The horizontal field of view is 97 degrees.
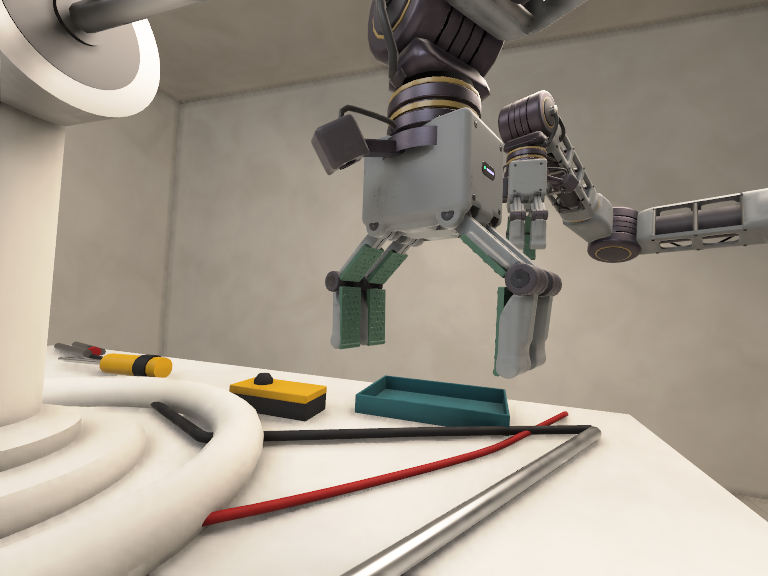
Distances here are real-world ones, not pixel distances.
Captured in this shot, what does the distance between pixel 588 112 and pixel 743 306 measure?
1.360m

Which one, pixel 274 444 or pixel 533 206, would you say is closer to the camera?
pixel 274 444

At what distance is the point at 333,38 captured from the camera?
221.0 centimetres

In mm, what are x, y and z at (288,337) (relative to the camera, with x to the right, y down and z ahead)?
(-731, 379, 2602)

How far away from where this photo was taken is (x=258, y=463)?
13.55 inches

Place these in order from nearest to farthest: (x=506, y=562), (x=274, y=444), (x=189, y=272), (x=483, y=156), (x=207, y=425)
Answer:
(x=483, y=156) → (x=506, y=562) → (x=274, y=444) → (x=207, y=425) → (x=189, y=272)

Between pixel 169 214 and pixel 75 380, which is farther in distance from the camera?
pixel 169 214

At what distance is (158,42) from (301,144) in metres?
1.104

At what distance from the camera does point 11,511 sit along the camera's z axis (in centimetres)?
23.2

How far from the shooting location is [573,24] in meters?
2.014

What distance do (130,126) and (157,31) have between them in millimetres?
783

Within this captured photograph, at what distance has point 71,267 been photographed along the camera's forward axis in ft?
7.600

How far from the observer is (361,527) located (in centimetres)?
25.5

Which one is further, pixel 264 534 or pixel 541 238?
pixel 541 238

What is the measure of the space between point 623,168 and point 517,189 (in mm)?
1951

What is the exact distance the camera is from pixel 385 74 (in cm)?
247.5

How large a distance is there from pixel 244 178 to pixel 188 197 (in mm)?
595

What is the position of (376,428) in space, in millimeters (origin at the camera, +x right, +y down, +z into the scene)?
(-9, 172, 417)

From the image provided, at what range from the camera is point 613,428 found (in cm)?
49.8

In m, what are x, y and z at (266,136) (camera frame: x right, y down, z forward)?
(-0.954, -1.230, 2.760)

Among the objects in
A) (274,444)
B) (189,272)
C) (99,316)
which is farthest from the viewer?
(189,272)

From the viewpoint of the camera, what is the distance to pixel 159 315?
9.658ft

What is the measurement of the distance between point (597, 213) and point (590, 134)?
1.735 m
